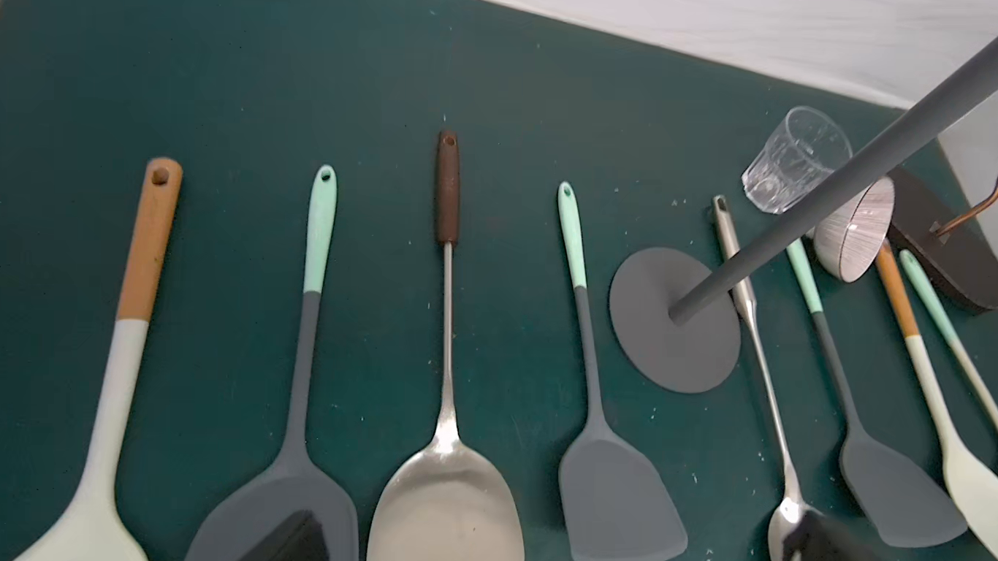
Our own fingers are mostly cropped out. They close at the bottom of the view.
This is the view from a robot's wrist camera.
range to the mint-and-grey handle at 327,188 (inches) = 16.2
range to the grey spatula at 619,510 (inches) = 14.8
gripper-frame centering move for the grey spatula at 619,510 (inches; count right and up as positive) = 1.8, -9.4
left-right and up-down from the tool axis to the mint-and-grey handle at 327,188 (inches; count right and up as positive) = -7.6, -1.7
